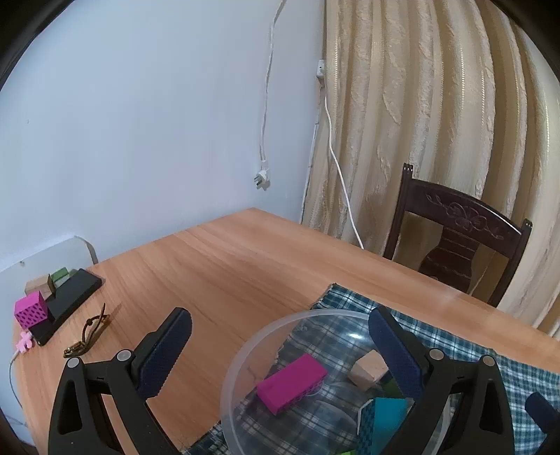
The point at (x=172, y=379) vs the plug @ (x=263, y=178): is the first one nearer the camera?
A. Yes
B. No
A.

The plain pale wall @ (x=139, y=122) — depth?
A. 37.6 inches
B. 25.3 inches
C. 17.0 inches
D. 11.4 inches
D.

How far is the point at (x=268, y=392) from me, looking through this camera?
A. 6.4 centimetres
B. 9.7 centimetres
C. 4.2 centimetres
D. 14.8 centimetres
D.

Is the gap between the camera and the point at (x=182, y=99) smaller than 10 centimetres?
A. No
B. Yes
A.

